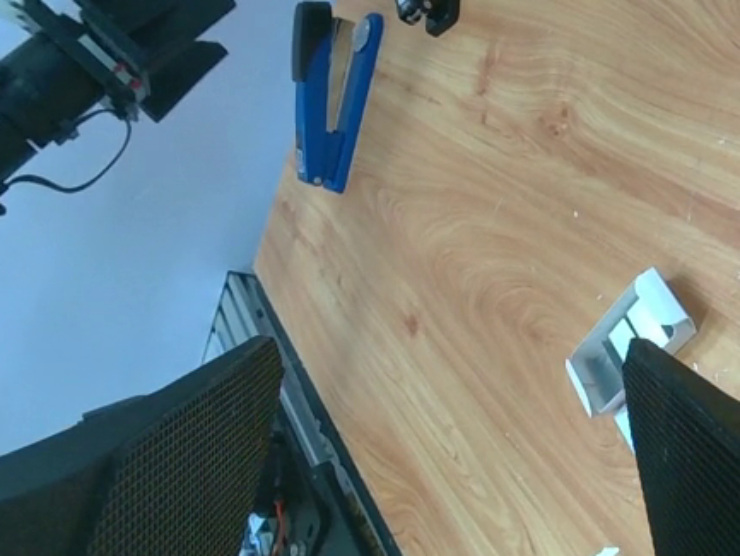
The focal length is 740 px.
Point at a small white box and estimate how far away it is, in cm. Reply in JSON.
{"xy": [595, 372], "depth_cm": 32.3}
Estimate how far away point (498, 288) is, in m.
0.415
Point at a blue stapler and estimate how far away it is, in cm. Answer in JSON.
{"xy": [334, 45], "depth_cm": 60.8}
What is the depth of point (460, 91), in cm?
48.7
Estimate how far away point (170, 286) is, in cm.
81.5
